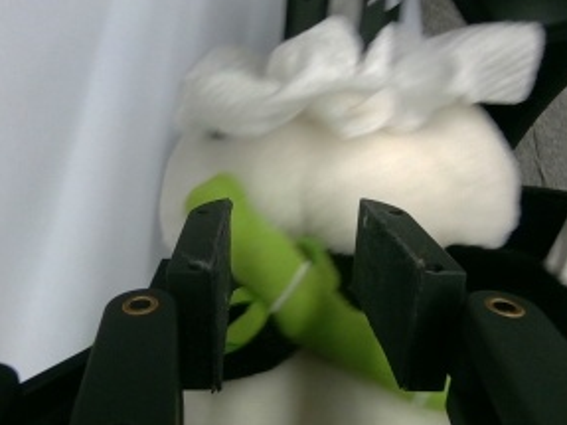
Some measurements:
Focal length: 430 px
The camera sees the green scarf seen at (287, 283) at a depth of 12.9 centimeters.
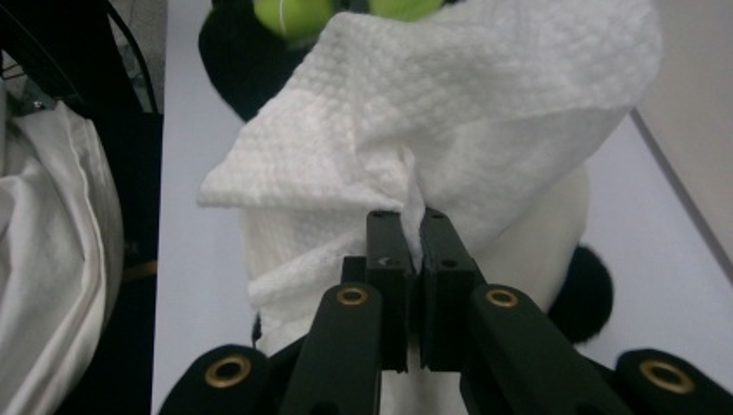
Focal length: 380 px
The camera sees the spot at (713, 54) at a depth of 18.7 centimeters.
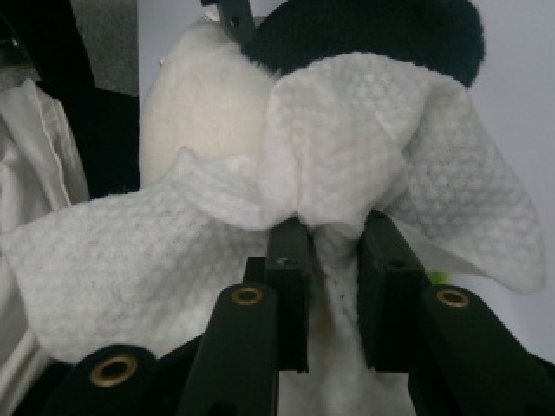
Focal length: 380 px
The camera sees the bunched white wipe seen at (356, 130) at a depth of 8.6 centimeters.
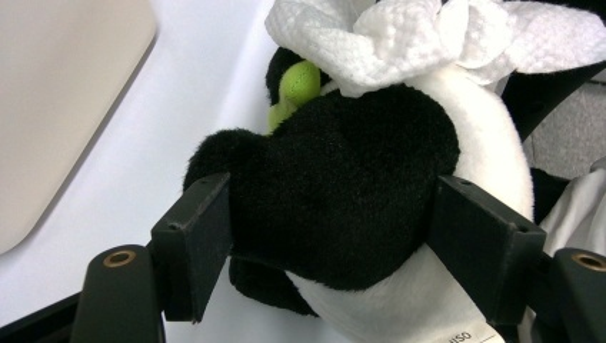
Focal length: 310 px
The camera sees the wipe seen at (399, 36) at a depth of 11.1 centimeters.
